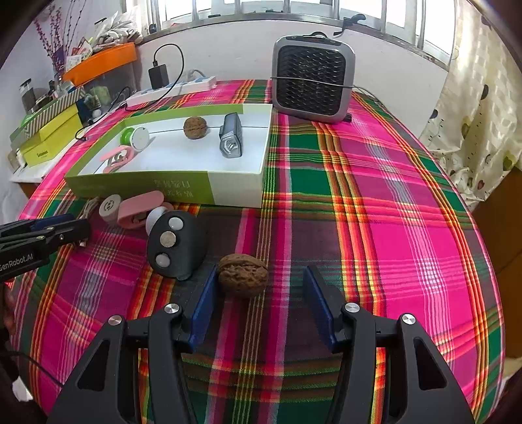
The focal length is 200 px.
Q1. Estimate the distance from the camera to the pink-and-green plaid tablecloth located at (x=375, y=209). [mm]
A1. 159

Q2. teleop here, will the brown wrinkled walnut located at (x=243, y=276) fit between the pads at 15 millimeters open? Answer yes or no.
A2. no

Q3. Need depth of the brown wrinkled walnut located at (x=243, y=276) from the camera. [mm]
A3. 105

